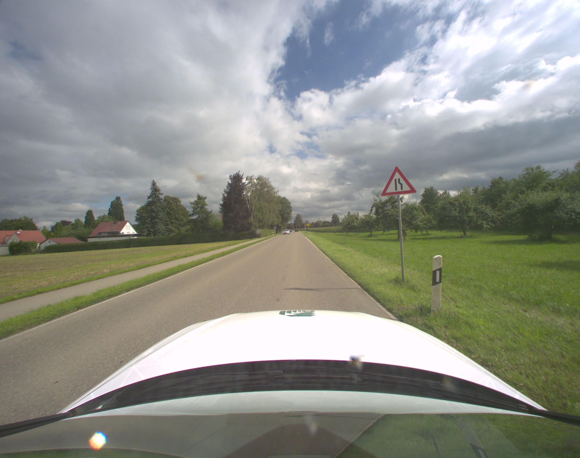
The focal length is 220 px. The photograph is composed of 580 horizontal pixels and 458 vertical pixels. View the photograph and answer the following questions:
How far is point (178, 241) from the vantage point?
65881mm

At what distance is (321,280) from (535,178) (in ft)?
163

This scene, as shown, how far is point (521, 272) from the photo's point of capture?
22.3ft

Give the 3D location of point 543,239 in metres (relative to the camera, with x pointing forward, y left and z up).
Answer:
(20.11, -23.13, -1.09)

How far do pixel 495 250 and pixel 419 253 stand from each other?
22.5 ft

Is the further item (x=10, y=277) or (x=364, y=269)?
(x=10, y=277)

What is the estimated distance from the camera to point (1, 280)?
15.5 metres

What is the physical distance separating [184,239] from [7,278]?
50387 millimetres

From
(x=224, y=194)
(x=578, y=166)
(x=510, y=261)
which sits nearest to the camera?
(x=510, y=261)

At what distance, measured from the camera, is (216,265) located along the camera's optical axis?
393 inches

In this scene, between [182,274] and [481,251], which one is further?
[481,251]

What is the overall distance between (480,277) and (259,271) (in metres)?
6.68

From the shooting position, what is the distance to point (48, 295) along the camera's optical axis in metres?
8.13

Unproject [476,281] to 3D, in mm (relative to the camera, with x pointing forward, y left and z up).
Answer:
(5484, -4606, -1347)

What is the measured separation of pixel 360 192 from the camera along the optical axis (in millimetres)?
5820

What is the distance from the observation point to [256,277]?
22.3 ft

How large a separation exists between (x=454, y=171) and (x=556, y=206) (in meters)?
23.8

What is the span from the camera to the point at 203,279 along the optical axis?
267 inches

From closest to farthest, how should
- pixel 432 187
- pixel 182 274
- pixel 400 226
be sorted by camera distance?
1. pixel 182 274
2. pixel 400 226
3. pixel 432 187

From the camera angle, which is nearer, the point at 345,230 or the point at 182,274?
the point at 182,274

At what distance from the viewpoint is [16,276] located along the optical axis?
17.8 meters

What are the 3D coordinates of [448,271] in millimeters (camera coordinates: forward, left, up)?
(7097, -5065, -1403)

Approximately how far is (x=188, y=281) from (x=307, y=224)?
174ft
